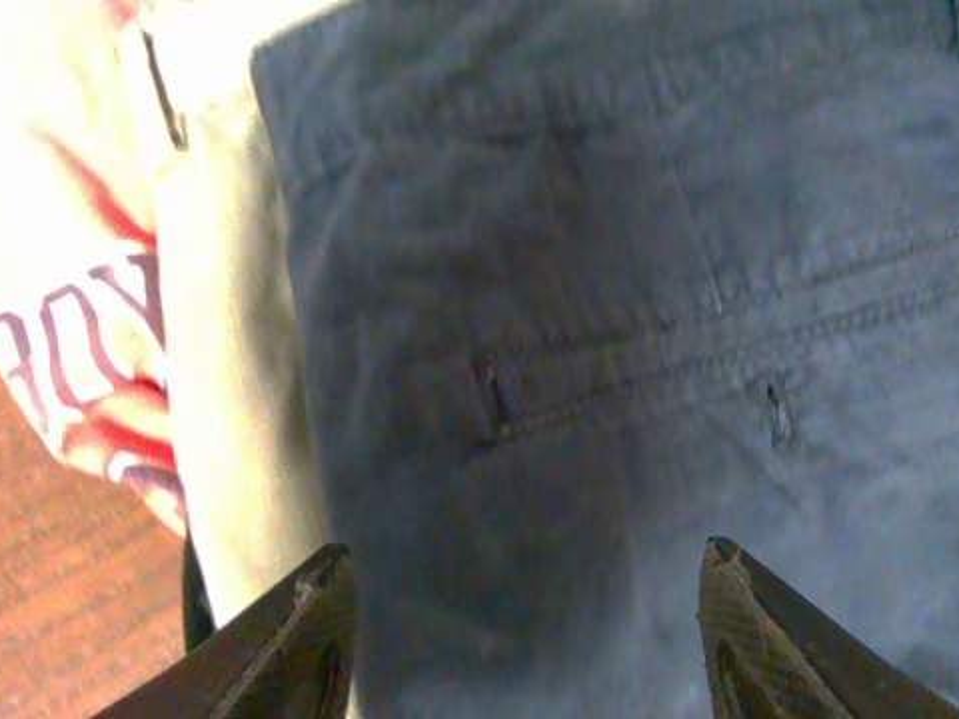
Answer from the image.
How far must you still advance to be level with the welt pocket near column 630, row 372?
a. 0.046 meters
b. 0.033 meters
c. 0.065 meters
c. 0.065 meters
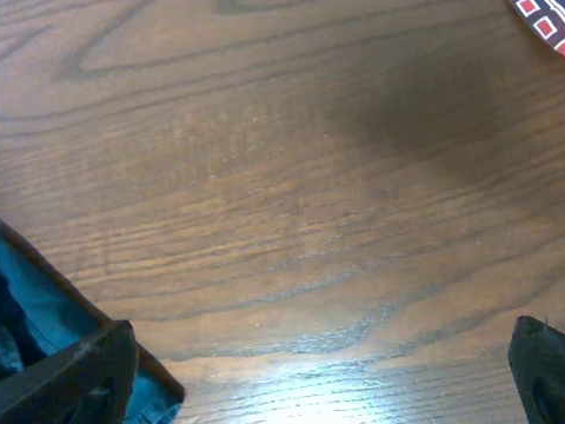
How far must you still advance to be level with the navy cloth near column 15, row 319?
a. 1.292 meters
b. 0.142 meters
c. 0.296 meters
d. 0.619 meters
b. 0.142 meters
